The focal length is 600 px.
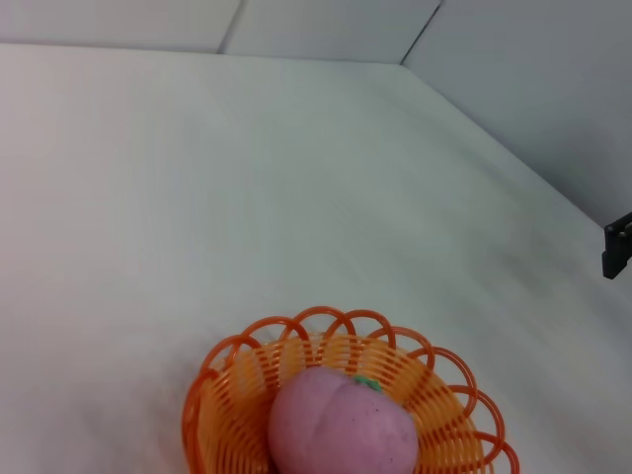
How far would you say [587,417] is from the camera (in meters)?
0.43

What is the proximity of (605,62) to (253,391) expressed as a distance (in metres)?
0.71

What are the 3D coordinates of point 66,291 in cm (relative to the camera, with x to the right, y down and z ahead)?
(-11.5, 2.5, 28.7)

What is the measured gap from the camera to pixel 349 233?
17.85 inches

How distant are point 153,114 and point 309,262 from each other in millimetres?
159

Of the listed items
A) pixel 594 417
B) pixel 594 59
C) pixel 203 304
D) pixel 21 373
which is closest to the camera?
pixel 21 373

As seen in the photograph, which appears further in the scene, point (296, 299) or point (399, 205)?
point (399, 205)

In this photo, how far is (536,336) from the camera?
0.48 meters

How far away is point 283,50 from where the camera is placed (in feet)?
2.16

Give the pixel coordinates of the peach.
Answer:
(341, 428)

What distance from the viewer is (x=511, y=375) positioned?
42.3 cm

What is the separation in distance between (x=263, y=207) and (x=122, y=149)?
0.10 meters

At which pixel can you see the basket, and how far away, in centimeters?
(232, 395), 26.4 centimeters

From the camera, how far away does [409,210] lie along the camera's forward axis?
53.5cm

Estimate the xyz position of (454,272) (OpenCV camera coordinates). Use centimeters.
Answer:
(11.9, 2.7, 49.4)

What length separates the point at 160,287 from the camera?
31.8cm

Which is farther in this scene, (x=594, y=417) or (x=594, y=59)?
(x=594, y=59)

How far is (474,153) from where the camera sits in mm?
754

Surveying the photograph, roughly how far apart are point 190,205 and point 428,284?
191 millimetres
